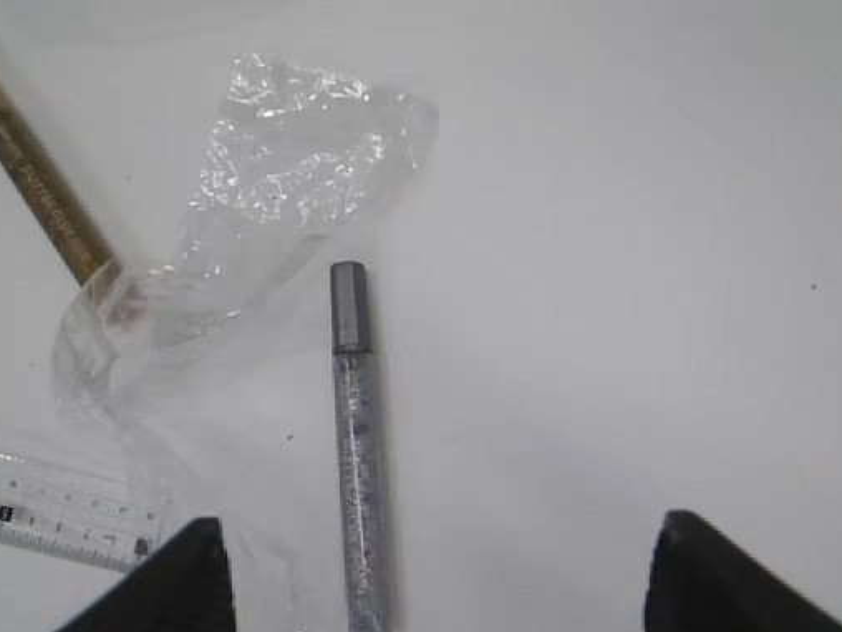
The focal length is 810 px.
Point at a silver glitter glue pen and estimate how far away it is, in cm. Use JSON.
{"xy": [360, 456], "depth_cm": 26.7}
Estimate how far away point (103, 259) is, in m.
0.29
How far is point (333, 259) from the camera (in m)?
0.29
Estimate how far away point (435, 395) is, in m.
0.28
